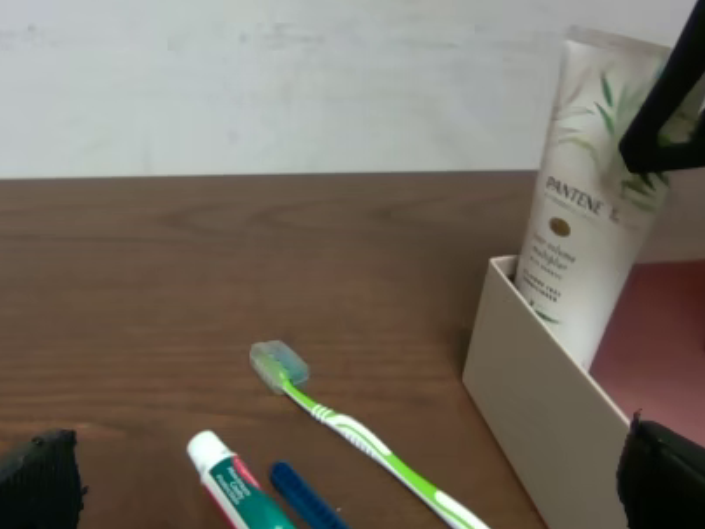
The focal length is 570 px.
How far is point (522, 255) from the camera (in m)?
0.293
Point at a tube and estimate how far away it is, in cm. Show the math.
Pixel: (597, 201)
Edges: (535, 188), (657, 214)
Apparent span = sqrt((657 - 535)**2 + (214 - 188)**2) = 125 px
Real span ~ 5.4 cm
Depth = focal length * real span / apparent span = 570 * 5.4 / 125 = 24.6 cm
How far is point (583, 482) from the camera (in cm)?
23.7
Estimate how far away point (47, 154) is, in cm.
57.0
